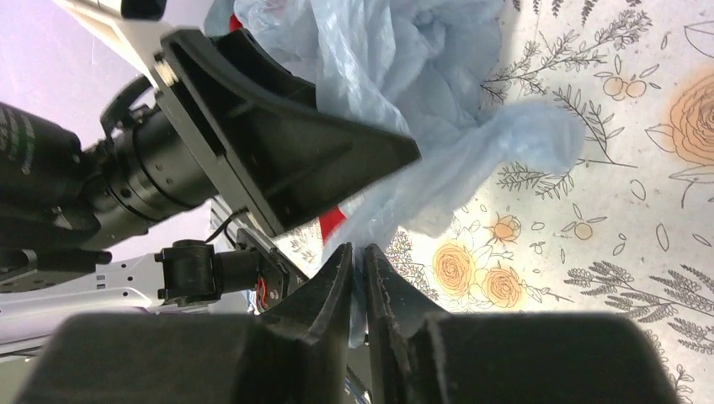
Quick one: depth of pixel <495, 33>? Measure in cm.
The depth is 23.6 cm.
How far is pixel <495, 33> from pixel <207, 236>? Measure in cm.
Just about 76.8 cm.
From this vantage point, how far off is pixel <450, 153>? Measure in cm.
The depth is 21.9 cm.
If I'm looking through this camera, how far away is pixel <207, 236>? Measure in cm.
I'd say 83.8 cm.
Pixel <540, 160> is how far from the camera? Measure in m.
Looks like 0.214 m.
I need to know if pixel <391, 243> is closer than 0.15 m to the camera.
no
